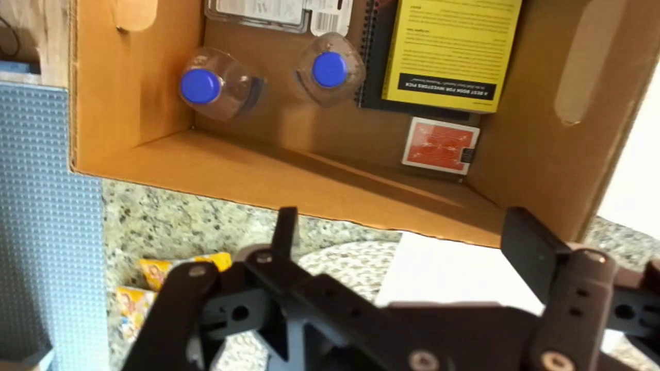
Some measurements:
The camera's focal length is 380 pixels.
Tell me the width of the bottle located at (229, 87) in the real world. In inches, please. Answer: I'd say 3.1 in.
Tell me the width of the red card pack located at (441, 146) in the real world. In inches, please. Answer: I'd say 2.6 in.
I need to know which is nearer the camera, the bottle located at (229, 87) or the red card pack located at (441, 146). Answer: The bottle, it seems.
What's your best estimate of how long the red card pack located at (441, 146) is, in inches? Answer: It comes to about 3.7 in.
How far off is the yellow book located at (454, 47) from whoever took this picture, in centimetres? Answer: Somewhere near 45.7 cm.
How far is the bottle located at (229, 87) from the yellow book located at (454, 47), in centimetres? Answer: Just about 27.4 cm.
